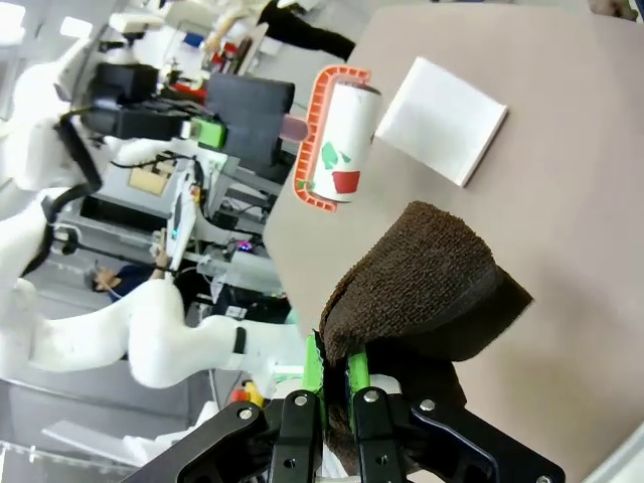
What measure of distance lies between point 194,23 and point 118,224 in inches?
118.19

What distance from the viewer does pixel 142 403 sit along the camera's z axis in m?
3.124

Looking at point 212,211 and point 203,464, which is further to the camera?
point 212,211

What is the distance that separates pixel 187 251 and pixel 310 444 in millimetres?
2349

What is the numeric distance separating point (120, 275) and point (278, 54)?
9.314 ft

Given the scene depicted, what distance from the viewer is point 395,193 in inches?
19.39

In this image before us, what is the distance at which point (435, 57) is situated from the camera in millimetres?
487

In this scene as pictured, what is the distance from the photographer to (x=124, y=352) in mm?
601

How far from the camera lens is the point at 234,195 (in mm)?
2106

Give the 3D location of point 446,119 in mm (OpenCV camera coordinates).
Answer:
(136, -143, 374)

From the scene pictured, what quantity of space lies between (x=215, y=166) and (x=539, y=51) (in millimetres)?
1823

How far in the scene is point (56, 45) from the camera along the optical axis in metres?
2.434

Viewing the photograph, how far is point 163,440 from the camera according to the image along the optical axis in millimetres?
903

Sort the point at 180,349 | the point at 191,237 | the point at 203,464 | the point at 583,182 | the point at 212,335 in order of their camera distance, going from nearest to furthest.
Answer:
the point at 203,464
the point at 583,182
the point at 180,349
the point at 212,335
the point at 191,237

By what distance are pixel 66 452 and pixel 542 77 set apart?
3.647 m

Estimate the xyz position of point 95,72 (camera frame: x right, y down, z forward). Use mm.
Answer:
(-261, -201, 332)

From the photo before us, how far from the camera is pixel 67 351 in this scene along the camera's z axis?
0.523 metres

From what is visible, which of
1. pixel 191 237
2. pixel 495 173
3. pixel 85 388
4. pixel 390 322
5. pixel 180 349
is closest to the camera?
pixel 390 322

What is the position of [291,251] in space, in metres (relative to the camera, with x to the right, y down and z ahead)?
(-0.060, 0.005, 0.709)

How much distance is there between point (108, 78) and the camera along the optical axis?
1.095 ft

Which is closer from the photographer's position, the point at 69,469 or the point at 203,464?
the point at 203,464

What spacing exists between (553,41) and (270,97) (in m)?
0.323

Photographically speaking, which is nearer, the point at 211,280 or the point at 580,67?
the point at 580,67
